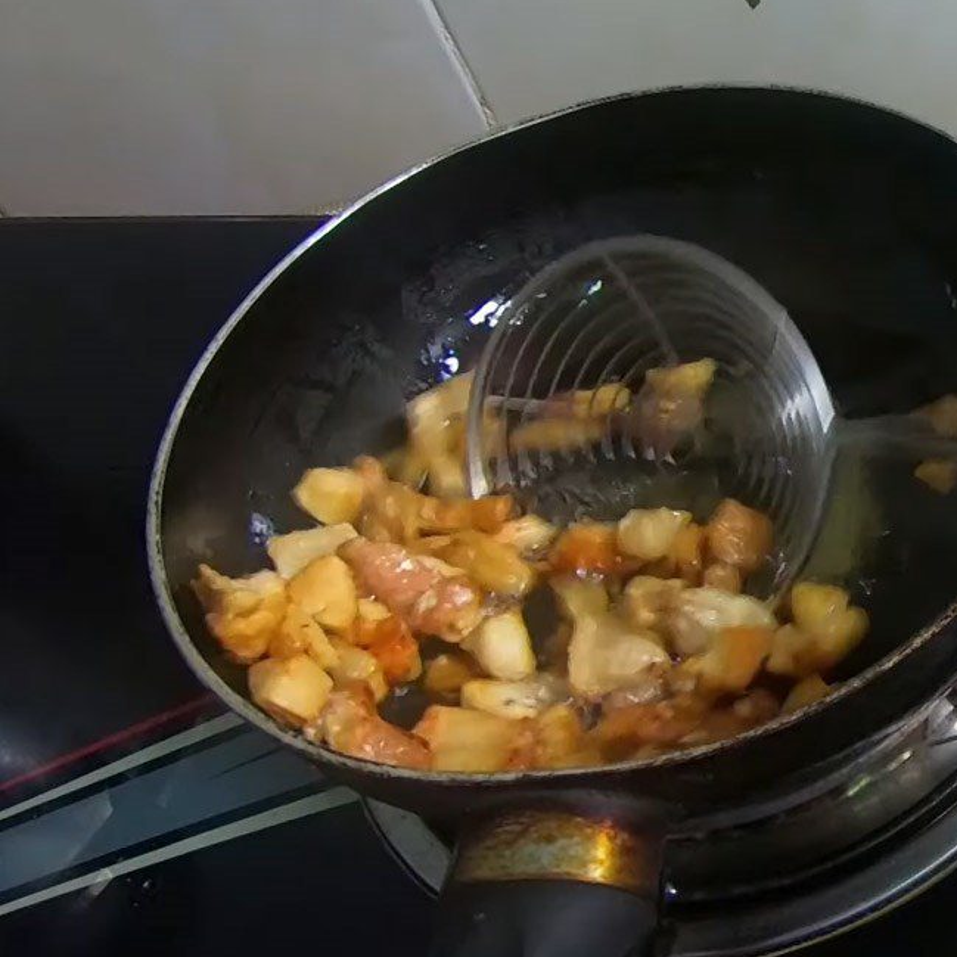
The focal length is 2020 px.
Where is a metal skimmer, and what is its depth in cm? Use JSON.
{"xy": [651, 431], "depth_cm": 66.7}
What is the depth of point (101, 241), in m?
0.786
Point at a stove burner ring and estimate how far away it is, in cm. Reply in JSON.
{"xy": [867, 795], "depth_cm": 56.3}
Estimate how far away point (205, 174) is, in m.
0.825
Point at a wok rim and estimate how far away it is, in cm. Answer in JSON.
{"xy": [683, 754], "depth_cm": 49.0}
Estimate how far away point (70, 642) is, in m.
0.689
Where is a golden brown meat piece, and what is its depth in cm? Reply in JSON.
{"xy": [418, 589], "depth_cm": 62.0}
